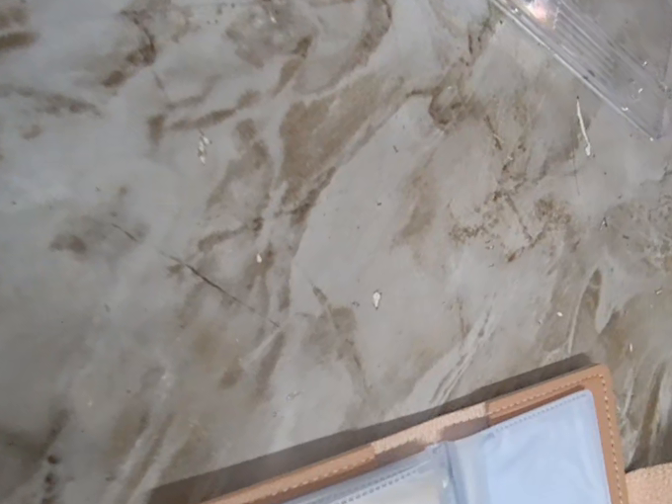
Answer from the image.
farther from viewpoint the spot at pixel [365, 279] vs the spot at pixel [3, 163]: The spot at pixel [365, 279].
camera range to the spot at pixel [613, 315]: 24.1 centimeters.
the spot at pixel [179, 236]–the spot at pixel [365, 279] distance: 5.3 centimeters.
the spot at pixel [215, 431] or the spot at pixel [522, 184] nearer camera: The spot at pixel [215, 431].
